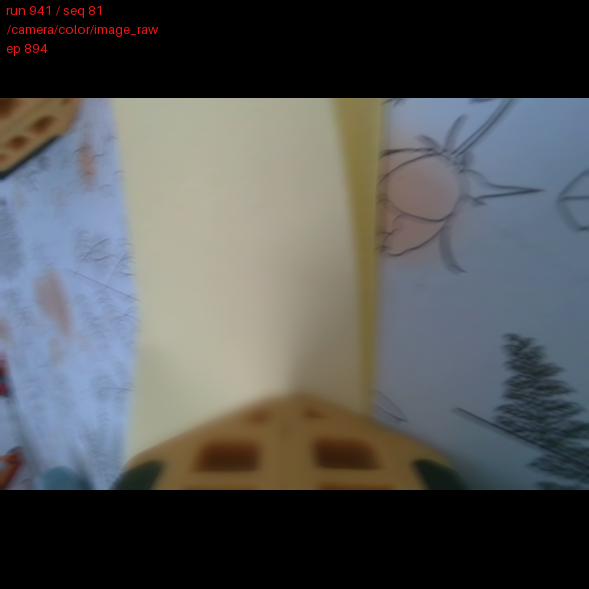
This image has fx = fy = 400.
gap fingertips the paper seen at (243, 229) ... 44 millimeters
